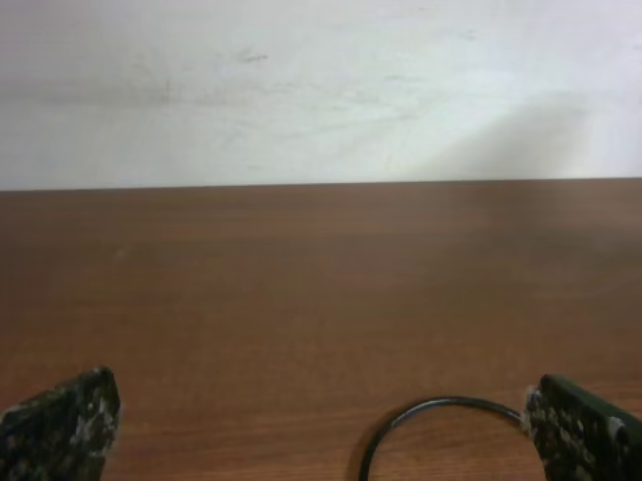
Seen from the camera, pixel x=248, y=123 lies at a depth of 58.1 cm.
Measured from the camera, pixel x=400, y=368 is 32.3 cm away.
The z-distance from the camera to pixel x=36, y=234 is 50.1 cm.
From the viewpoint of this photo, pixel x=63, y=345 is 34.7 cm away.
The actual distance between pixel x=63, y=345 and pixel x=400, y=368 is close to 26.4 cm.
